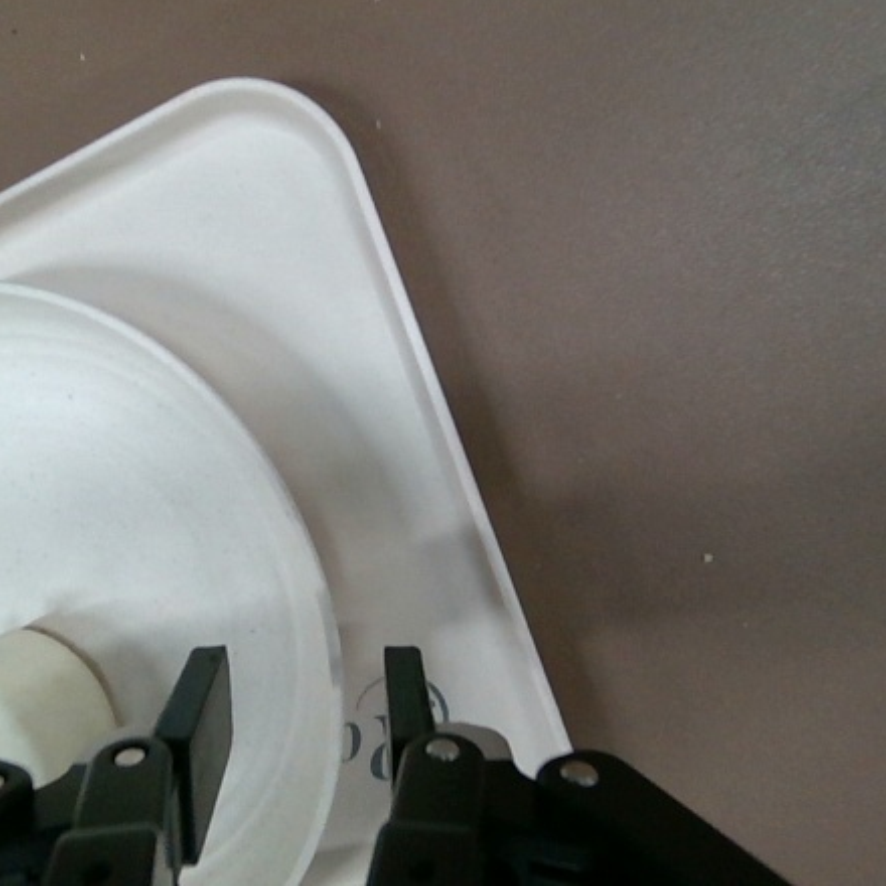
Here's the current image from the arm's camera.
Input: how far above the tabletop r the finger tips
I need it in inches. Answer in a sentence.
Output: The drop is 1.8 inches.
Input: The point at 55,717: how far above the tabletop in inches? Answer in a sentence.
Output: It's 1.1 inches up.
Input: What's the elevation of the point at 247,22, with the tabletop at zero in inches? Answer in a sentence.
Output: Its height is 0.0 inches.
